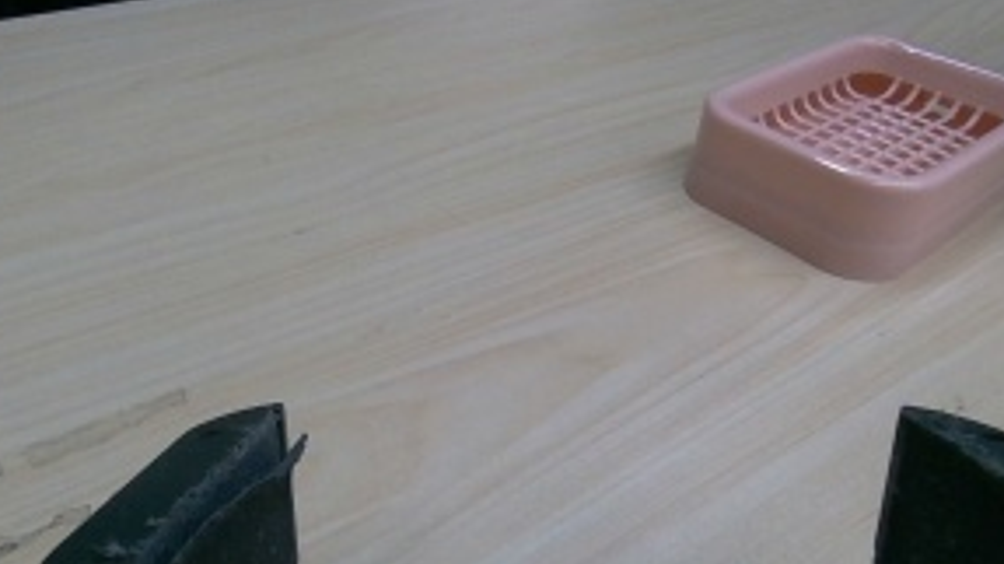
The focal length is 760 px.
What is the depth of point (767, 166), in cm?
25.3
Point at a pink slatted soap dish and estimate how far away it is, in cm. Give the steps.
Location: (869, 141)
Endpoints: (706, 104), (992, 199)
Size in the image = √((992 - 706)² + (199 - 104)²) = 301 px
Actual size ≈ 10.7 cm
Depth = focal length · actual size / size in the image = 760 · 10.7 / 301 = 27.0 cm
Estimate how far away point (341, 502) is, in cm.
18.1
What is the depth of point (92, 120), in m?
0.302
